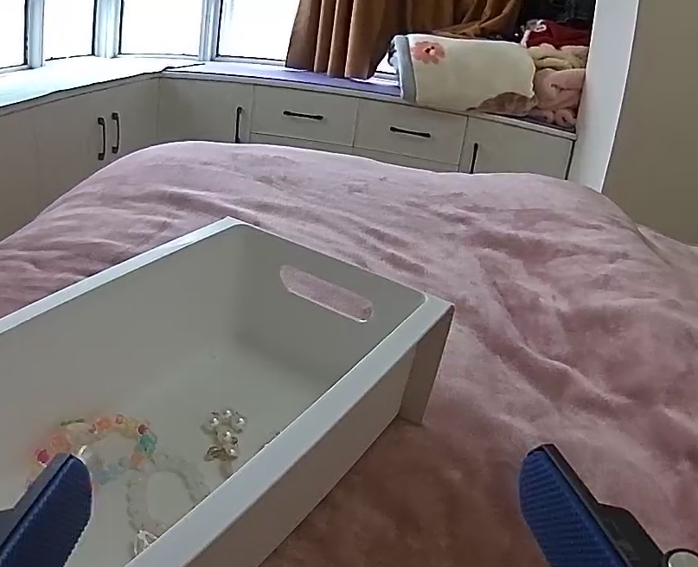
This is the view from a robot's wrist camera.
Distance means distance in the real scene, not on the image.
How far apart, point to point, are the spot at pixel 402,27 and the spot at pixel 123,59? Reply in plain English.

About 1.2 metres, straight-line.

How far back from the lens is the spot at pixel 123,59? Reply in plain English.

It's 2.1 metres away.

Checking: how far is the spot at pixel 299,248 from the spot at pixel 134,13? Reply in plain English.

2.5 metres

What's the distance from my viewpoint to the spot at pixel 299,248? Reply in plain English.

It's roughly 0.4 metres from the lens.

